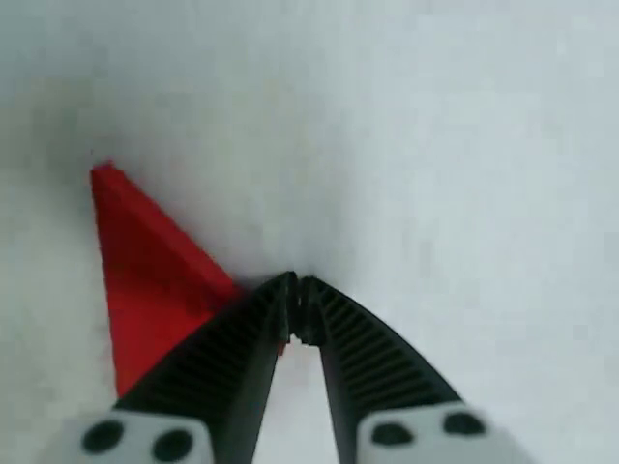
Q: I want to know how far the point at (534, 97) is from the camera. Tell me briefly.
A: Somewhere near 0.101 meters.
Q: Find the distance between the point at (525, 350) and the camera. Tell me briefly.
A: It's about 0.139 meters away.
Q: Work out how far the point at (513, 245) is from the camera's viewpoint. Tell me briefly.
A: The camera is 0.120 meters from the point at (513, 245).
Q: Who's farther from the camera here, the point at (293, 422) or the point at (313, 136)? Tell me briefly.
A: Farther: the point at (293, 422)
Q: How far into the scene is the point at (267, 263), counting from the camera? Tell me briefly.
A: Its depth is about 0.125 meters.
